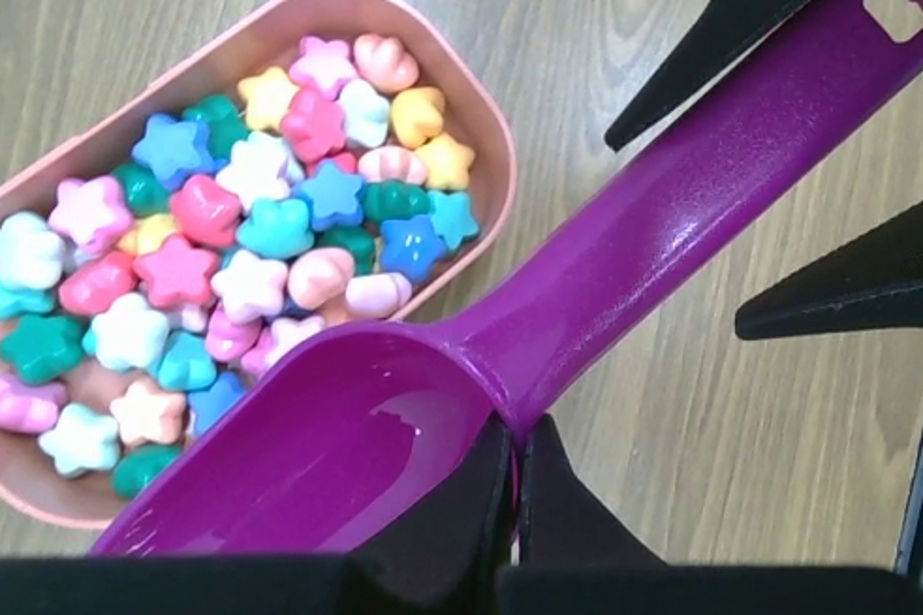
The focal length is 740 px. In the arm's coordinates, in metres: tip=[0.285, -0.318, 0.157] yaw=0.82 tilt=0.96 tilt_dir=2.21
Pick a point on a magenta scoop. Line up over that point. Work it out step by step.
Magenta scoop: pixel (365, 418)
Where the gripper would land: (446, 406)
Gap right in the picture ≈ -0.030 m
Gap up in the picture ≈ 0.002 m
Picture right, in the arm's axes = (cos(yaw), sin(yaw)) = (cos(0.82), sin(0.82)) = (0.682, 0.731)
Picture up, in the arm's axes = (-sin(yaw), cos(yaw)) = (-0.731, 0.682)
Move = gap right × picture right + gap up × picture up = -0.030 × (0.682, 0.731) + 0.002 × (-0.731, 0.682) = (-0.022, -0.021) m
Target = tip + move = (0.285, -0.318) + (-0.022, -0.021) = (0.263, -0.339) m
Length of the move = √((-0.022)² + (-0.021)²) = 0.030 m
Lined up already (within 0.02 m)? 0.030 ≥ 0.02, so no
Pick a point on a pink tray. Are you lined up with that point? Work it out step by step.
Pink tray: pixel (328, 10)
Where the gripper would land: (446, 406)
Gap right in the picture ≈ -0.044 m
Gap up in the picture ≈ 0.134 m
Picture right, in the arm's axes = (cos(yaw), sin(yaw)) = (cos(0.82), sin(0.82)) = (0.682, 0.731)
Picture up, in the arm's axes = (-sin(yaw), cos(yaw)) = (-0.731, 0.682)
Move = gap right × picture right + gap up × picture up = -0.044 × (0.682, 0.731) + 0.134 × (-0.731, 0.682) = (-0.128, 0.059) m
Target = tip + move = (0.285, -0.318) + (-0.128, 0.059) = (0.157, -0.259) m
Length of the move = √((-0.128)² + 0.059²) = 0.141 m
Lined up (within 0.02 m)? 0.141 ≥ 0.02, so no
